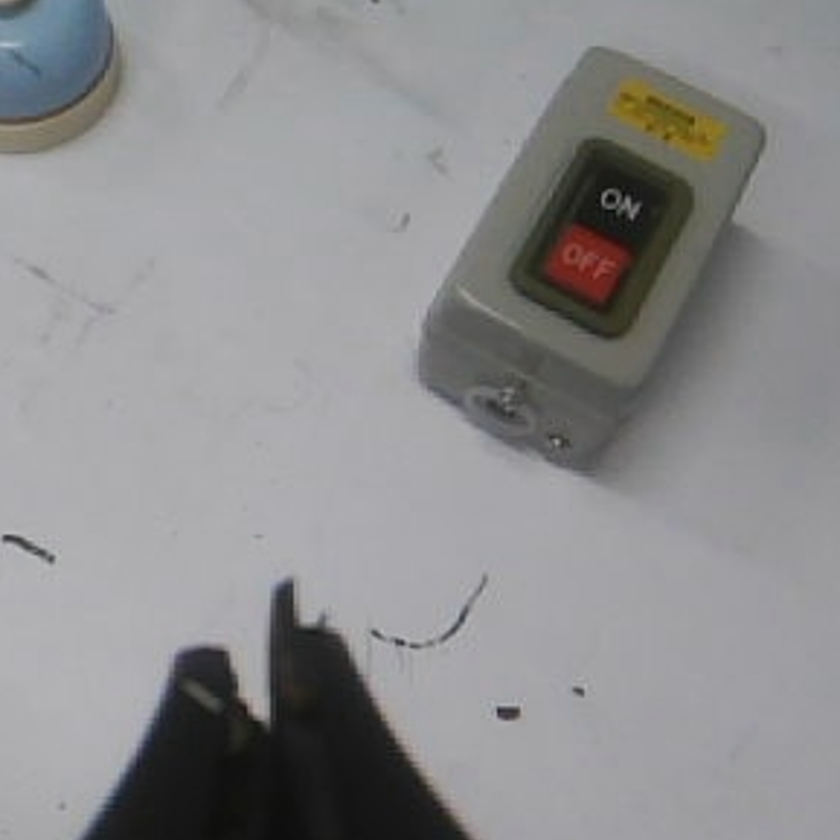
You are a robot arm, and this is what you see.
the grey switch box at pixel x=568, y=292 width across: 5.4 cm.
